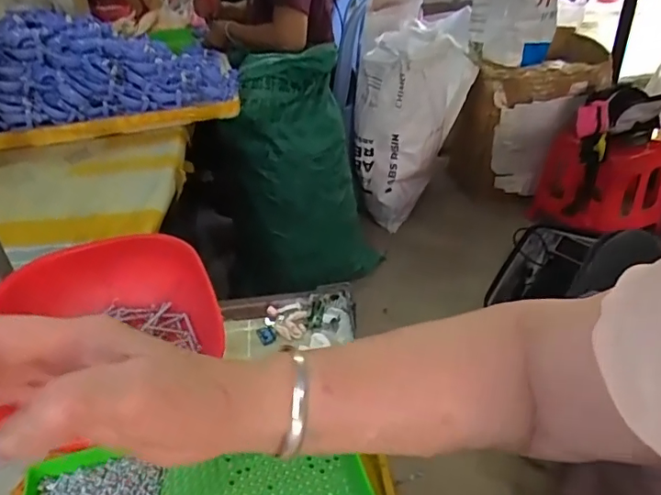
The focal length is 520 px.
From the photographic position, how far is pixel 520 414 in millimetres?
325

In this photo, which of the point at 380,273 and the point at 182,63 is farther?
the point at 380,273

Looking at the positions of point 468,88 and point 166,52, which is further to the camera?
point 468,88

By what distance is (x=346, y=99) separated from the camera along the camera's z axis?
5.640ft

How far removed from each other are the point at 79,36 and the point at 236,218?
84.2 cm

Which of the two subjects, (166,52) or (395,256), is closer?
(166,52)

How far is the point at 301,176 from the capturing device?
1386 mm

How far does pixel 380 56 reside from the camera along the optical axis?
66.74 inches

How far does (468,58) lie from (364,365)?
5.490 feet

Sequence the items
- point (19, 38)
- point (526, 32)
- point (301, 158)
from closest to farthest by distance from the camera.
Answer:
point (19, 38), point (301, 158), point (526, 32)

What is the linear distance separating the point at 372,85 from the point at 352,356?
1.51m

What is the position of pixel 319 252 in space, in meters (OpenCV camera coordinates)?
(-0.032, 0.015, 1.586)

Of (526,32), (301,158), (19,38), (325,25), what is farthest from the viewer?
(526,32)

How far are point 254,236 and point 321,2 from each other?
0.77 meters

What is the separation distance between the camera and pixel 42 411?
0.20 meters

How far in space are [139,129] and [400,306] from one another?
914mm

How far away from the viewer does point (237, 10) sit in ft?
5.18

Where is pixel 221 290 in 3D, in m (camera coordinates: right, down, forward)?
(-0.351, 0.138, 1.685)

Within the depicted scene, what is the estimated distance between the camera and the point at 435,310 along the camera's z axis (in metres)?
1.71

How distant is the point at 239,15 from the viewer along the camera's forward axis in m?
1.56

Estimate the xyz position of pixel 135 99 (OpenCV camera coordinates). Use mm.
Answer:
(-409, -311, 1093)

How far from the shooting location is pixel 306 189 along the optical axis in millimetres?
1419

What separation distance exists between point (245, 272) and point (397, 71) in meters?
0.81
